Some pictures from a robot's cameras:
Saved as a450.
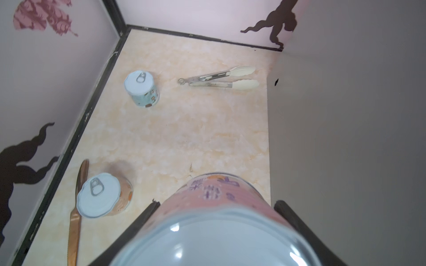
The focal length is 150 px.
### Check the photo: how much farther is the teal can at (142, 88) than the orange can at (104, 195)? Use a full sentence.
Behind the orange can at (104, 195), at a greater camera distance, sits the teal can at (142, 88), by 103 millimeters.

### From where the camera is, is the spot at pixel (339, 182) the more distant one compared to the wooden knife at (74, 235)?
Nope.

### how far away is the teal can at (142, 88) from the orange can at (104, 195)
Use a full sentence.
The estimated distance from the teal can at (142, 88) to the orange can at (104, 195) is 238 millimeters.

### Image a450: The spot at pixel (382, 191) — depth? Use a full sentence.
The camera sees the spot at pixel (382, 191) at a depth of 145 millimeters.

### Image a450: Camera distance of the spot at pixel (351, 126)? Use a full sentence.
From the lens, the spot at pixel (351, 126) is about 186 millimeters away.

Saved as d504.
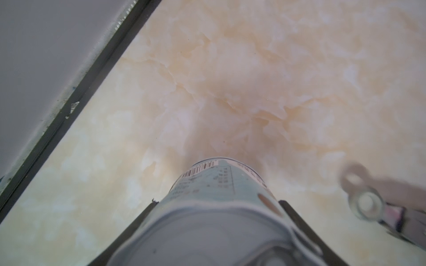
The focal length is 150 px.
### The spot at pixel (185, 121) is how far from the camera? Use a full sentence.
The distance between the camera and the spot at pixel (185, 121) comes out to 128 millimeters.

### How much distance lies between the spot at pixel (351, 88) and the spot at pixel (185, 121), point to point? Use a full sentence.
The Euclidean distance from the spot at pixel (351, 88) to the spot at pixel (185, 121) measures 141 millimeters.

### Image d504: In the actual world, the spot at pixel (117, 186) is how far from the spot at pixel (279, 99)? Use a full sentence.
The actual distance between the spot at pixel (117, 186) and the spot at pixel (279, 99) is close to 155 millimeters.

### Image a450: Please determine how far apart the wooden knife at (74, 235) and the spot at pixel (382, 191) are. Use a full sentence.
The wooden knife at (74, 235) and the spot at pixel (382, 191) sit about 492 millimeters from each other.

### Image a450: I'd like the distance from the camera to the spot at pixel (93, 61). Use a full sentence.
The image puts the spot at pixel (93, 61) at a depth of 475 millimeters.

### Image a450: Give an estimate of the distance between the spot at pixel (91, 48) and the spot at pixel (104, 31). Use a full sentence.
Between the spot at pixel (91, 48) and the spot at pixel (104, 31), the distance is 88 millimeters.

